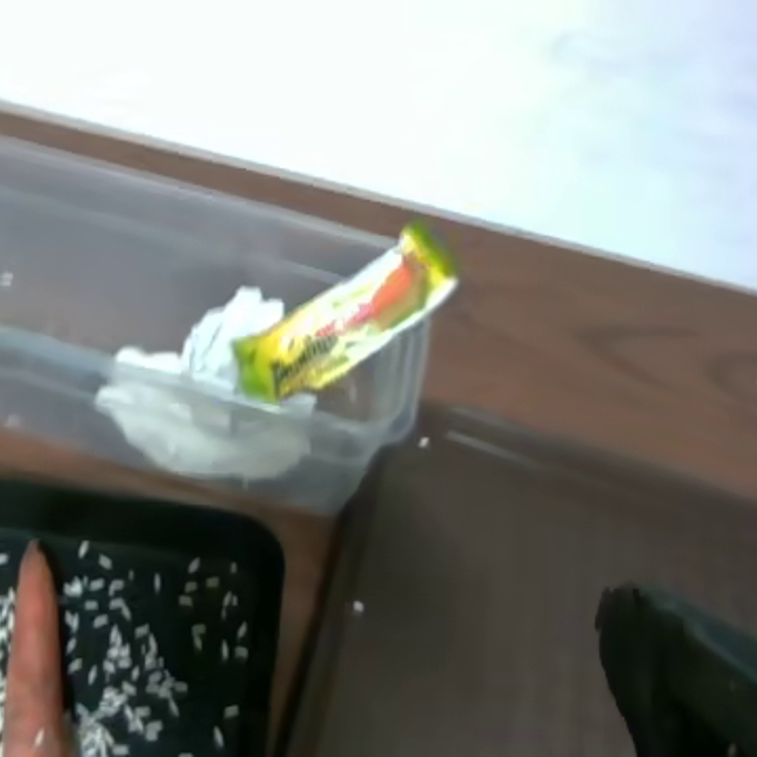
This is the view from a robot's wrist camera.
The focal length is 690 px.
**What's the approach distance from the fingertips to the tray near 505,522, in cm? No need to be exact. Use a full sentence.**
Only counting the approach direction, the tray near 505,522 is forward of the fingertip plane by 24 cm.

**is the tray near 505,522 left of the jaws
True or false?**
false

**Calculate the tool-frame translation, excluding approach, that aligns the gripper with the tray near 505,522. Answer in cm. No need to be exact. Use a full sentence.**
Aligning the claw with the tray near 505,522 in the end effector's frame takes 13 cm right and 17 cm down.

